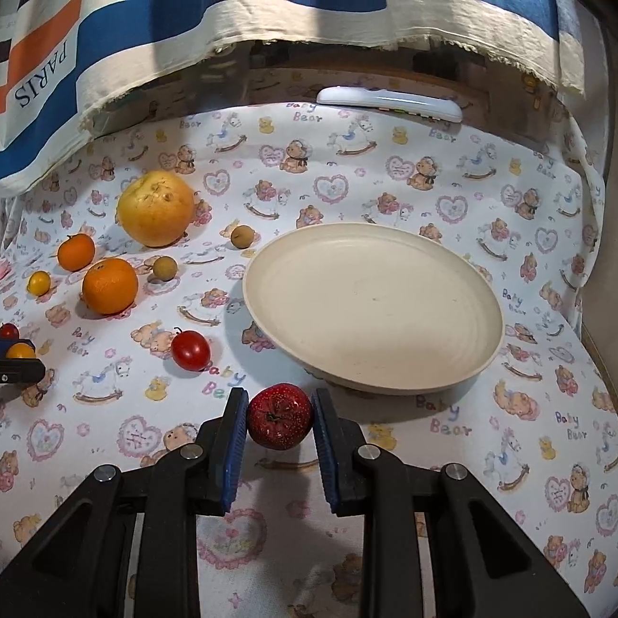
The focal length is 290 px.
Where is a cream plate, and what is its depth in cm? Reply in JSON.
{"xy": [374, 304], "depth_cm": 20.9}
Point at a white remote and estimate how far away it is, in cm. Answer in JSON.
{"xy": [389, 101], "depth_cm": 19.5}
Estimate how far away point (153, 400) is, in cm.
15.8
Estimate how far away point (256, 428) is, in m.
0.108
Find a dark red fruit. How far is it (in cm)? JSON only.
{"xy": [278, 416], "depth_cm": 10.7}
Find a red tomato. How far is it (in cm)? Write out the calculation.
Location: (189, 350)
Edge pixels: (190, 330), (190, 371)
Size in the image = 371 - 330 = 41 px
Actual size ≈ 2.5 cm
Depth = focal length * actual size / size in the image = 290 * 2.5 / 41 = 17.7 cm
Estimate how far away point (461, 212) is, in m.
0.249
